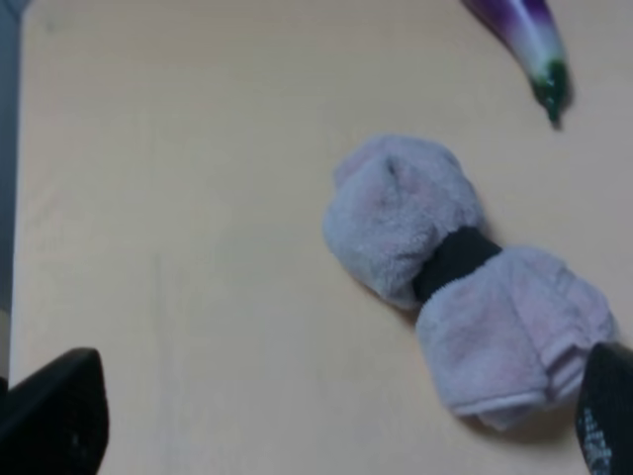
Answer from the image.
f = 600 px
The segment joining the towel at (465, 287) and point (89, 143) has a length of 33 cm.
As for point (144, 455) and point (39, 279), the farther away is point (39, 279).
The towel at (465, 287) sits 32 cm from the camera.
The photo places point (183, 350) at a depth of 39 cm.
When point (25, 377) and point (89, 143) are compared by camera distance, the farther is point (89, 143).
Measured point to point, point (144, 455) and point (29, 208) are 22 cm apart.
